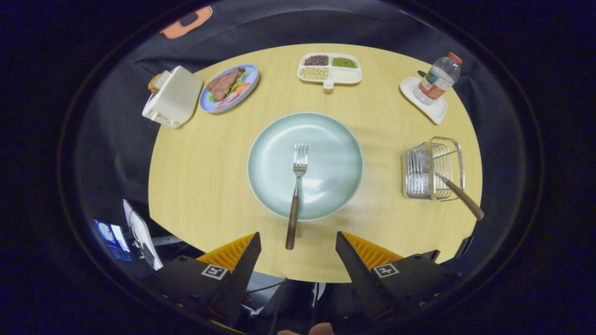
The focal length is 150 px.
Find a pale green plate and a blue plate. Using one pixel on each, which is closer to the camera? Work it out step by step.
Pale green plate: at (332, 177), depth ≈ 25.0 cm
Blue plate: at (251, 78), depth ≈ 31.9 cm
Compare the depths: 25.0 < 31.9
Closer: pale green plate
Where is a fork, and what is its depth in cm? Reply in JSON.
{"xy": [301, 147], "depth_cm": 26.7}
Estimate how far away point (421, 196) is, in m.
0.173
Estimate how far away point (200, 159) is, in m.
0.314
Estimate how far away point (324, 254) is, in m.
0.230
